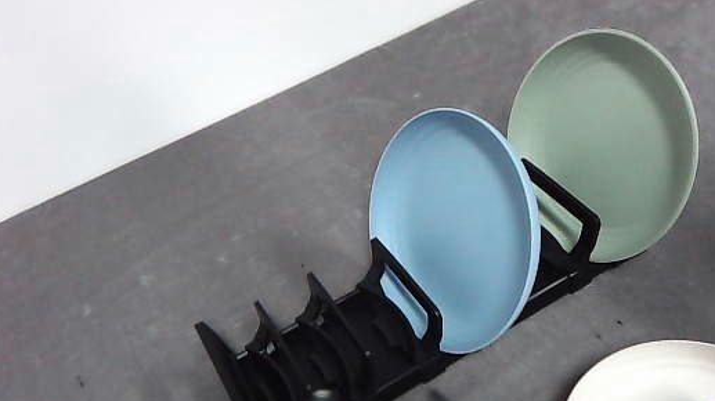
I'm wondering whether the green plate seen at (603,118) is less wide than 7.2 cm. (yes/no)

No

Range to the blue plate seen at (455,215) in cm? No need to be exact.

53

